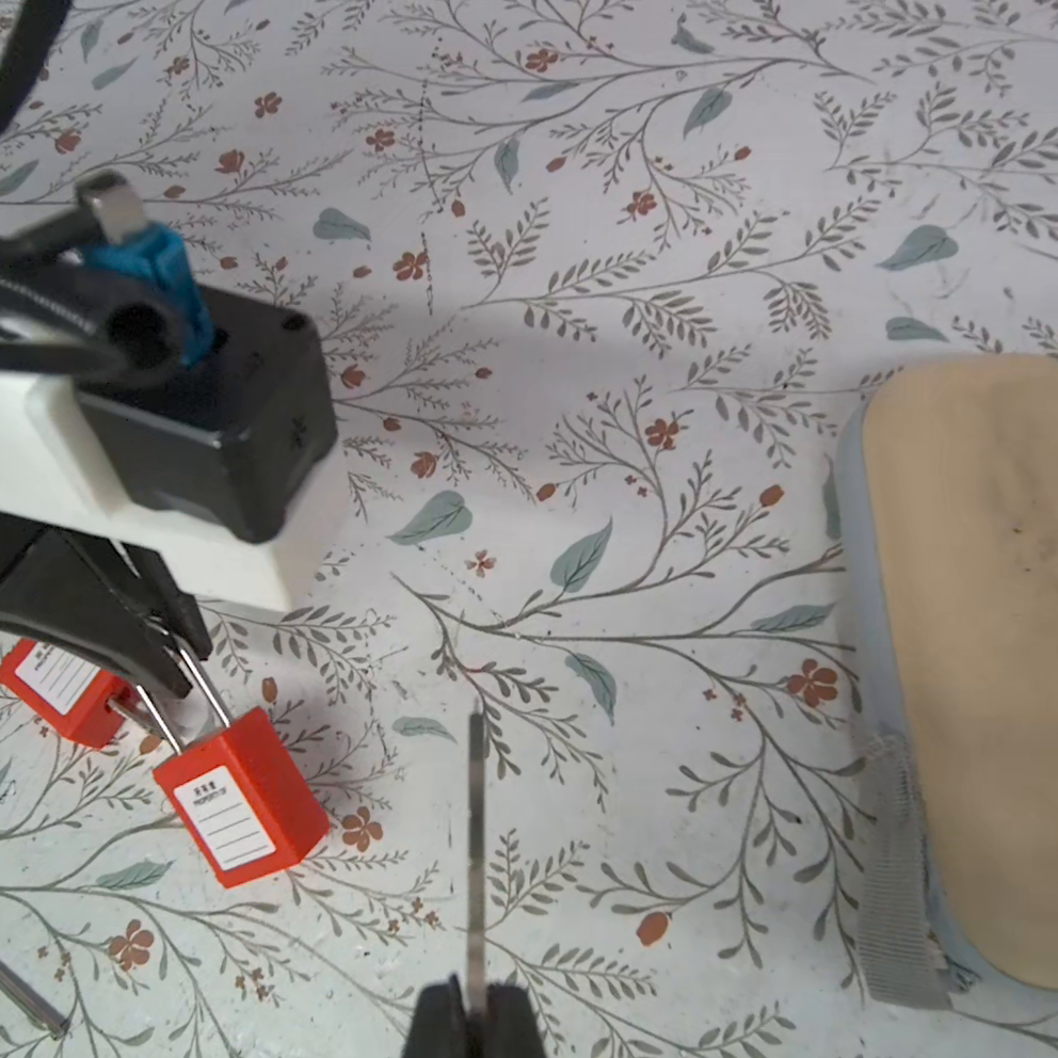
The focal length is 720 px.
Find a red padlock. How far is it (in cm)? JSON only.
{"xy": [239, 790], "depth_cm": 22.2}
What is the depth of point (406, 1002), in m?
0.232
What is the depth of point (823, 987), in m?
0.217
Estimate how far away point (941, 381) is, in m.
0.228
